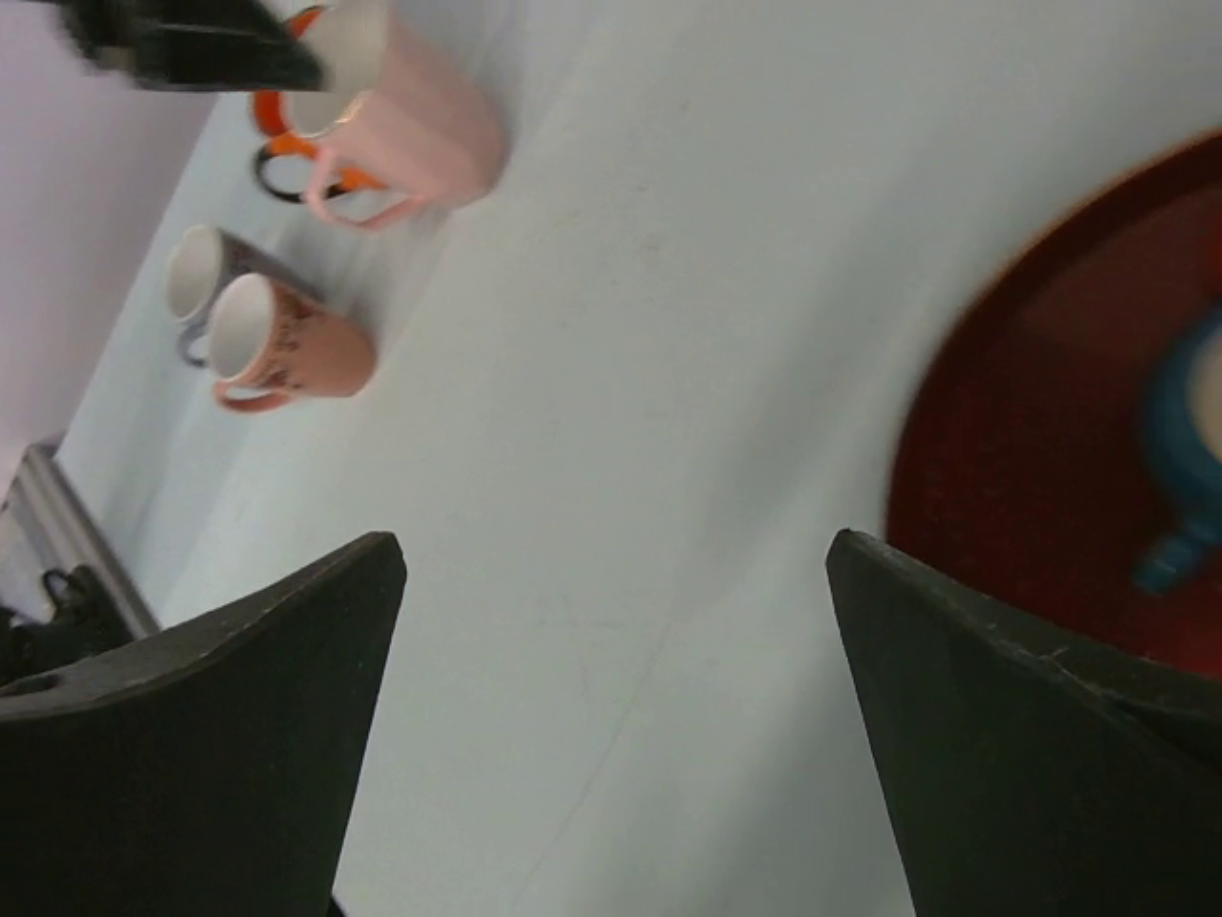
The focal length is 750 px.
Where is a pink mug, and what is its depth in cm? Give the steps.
Location: (396, 115)
Edges: (294, 132), (471, 83)
Apparent span = sqrt((471 - 294)^2 + (132 - 83)^2) = 184 px
Physical span ≈ 10.5 cm
Depth = focal length * physical span / apparent span = 750 * 10.5 / 184 = 42.8 cm
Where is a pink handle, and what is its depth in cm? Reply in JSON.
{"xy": [325, 167], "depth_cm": 41.1}
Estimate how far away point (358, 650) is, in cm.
12.5
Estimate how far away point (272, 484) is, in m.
0.551
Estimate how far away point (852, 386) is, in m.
0.334
